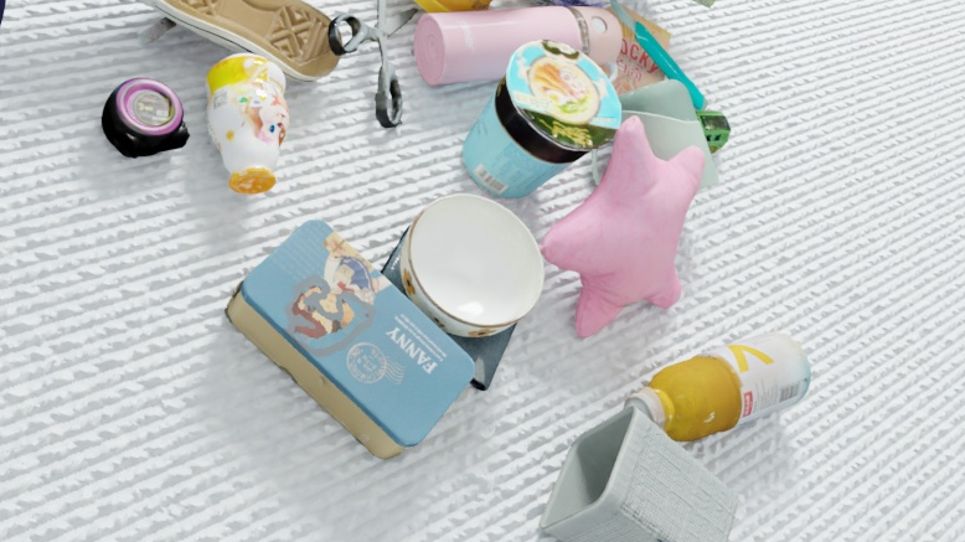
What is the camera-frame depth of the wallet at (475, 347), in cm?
91.4
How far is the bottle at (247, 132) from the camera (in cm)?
88.4
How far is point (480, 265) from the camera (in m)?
0.86
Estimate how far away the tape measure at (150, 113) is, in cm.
85.5
